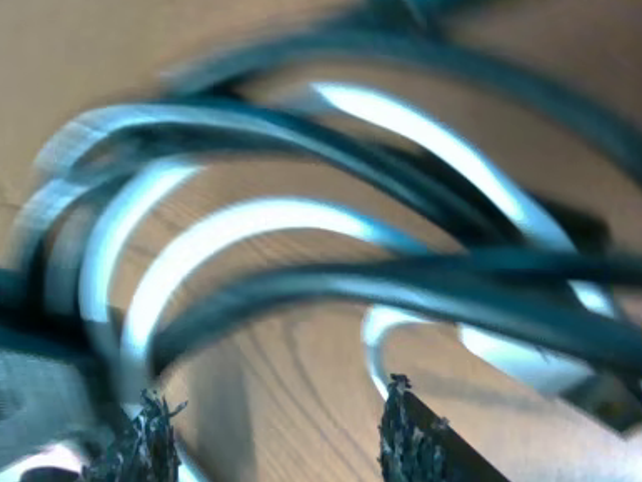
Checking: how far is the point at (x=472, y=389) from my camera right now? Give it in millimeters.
It's roughly 263 millimeters from the lens.
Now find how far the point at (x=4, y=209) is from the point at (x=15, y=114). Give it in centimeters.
The distance is about 14.8 centimeters.
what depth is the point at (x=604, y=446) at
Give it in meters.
Approximately 0.213 meters.
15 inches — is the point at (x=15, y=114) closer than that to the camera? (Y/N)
N
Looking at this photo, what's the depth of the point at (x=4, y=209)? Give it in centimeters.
It's about 79.4 centimeters away.
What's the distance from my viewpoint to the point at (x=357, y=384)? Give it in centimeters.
Close to 32.6 centimeters.
